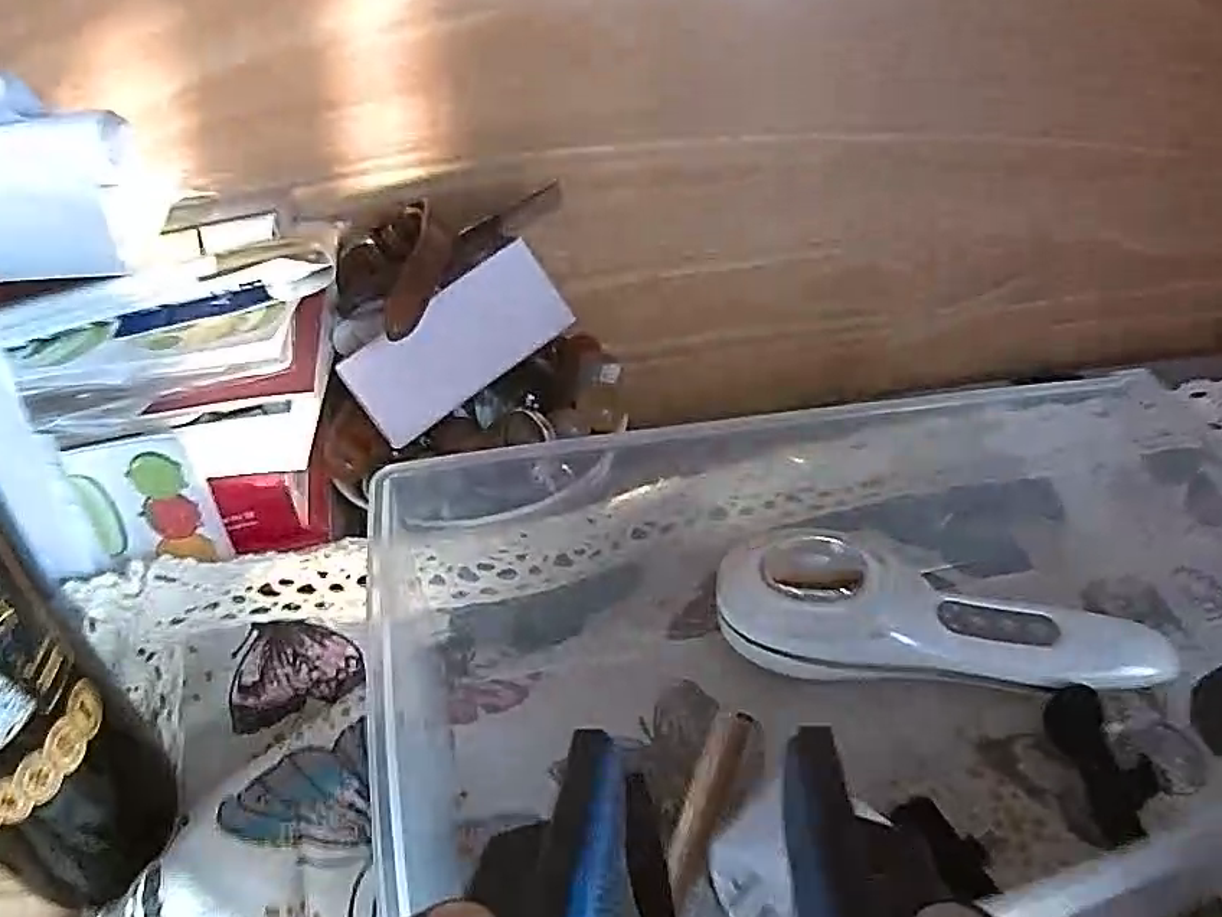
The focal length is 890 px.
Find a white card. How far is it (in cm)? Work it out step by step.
Pixel: (486, 320)
Edge pixels: (365, 408), (550, 279)
Span in the image = √((550 − 365)² + (408 − 279)²) = 226 px
Actual span ≈ 7.0 cm
Depth = focal length × actual span ÷ span in the image = 890 × 7.0 ÷ 226 = 27.6 cm
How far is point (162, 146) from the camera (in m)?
0.247
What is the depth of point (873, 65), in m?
0.315
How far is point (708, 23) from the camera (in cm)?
28.7
